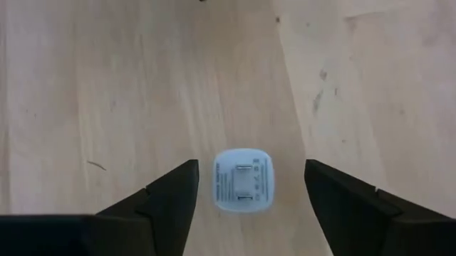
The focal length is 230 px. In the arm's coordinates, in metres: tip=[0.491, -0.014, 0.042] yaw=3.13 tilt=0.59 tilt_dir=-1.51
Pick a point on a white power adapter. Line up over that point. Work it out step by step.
White power adapter: at (243, 180)
Where the gripper would land: (251, 168)
Gap right in the picture ≈ -0.004 m
Gap up in the picture ≈ -0.005 m
Picture right, in the arm's axes = (cos(yaw), sin(yaw)) = (cos(3.13), sin(3.13)) = (-1.000, 0.012)
Picture up, in the arm's axes = (-sin(yaw), cos(yaw)) = (-0.012, -1.000)
Move = gap right × picture right + gap up × picture up = -0.004 × (-1.000, 0.012) + (-0.005) × (-0.012, -1.000) = (0.004, 0.005) m
Target = tip + move = (0.491, -0.014) + (0.004, 0.005) = (0.495, -0.009) m
Length of the move = √(0.004² + 0.005²) = 0.006 m
Lined up before moving (within 0.02 m)? 0.006 < 0.02, so yes
